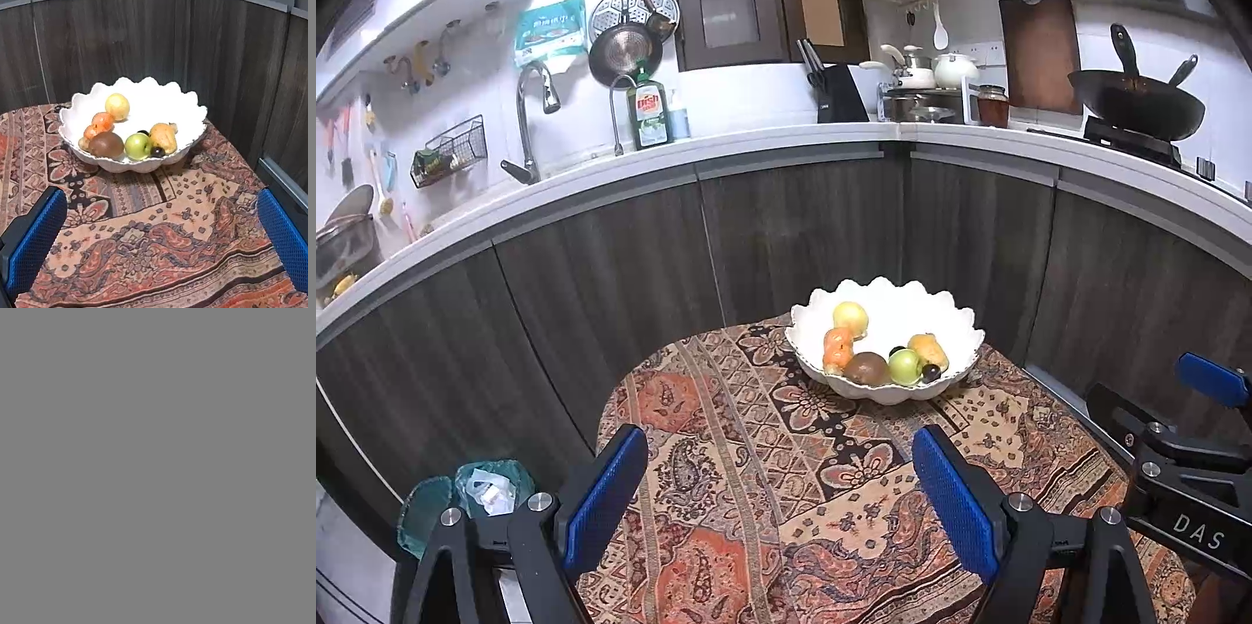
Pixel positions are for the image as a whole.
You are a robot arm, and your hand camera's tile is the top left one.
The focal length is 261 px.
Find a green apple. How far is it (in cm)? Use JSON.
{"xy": [139, 146], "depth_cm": 44.9}
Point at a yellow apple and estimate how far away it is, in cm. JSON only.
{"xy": [117, 106], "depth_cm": 54.9}
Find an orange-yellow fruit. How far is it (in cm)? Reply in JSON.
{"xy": [163, 136], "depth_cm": 47.8}
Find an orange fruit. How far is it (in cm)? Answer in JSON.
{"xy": [102, 122], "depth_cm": 52.2}
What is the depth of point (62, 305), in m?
0.240
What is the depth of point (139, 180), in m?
0.439
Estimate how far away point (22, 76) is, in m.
0.652
